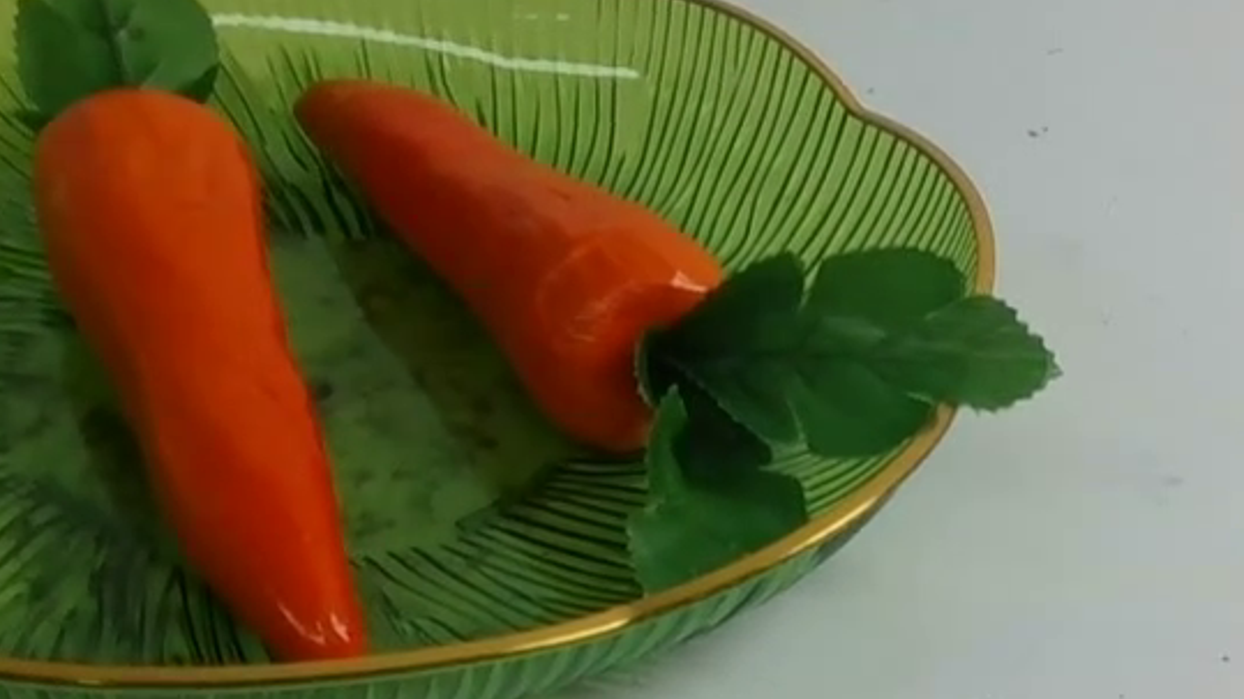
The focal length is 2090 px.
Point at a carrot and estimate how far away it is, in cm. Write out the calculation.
Position in the image: (151, 222)
Endpoints: (69, 308), (269, 259)
Apparent size = √((269 - 69)² + (308 - 259)²) = 206 px
Real size ≈ 3.7 cm
Distance = focal length · real size / apparent size = 2090 · 3.7 / 206 = 37.5 cm
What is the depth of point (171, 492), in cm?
34.1
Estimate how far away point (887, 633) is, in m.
0.361
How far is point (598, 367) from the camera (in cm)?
36.9
